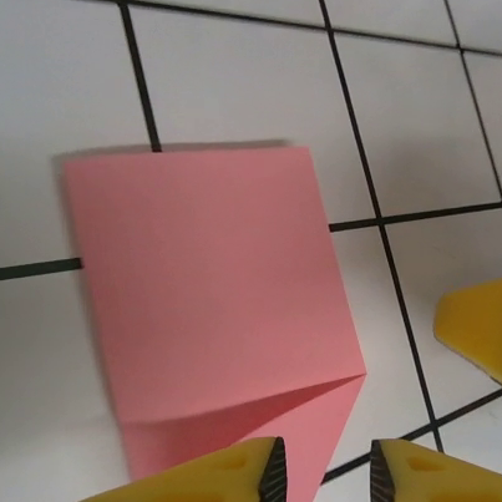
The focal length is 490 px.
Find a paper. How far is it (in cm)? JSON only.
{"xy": [213, 292], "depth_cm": 18.7}
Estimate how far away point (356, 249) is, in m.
0.228
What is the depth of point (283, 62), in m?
0.226
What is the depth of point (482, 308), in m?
0.151
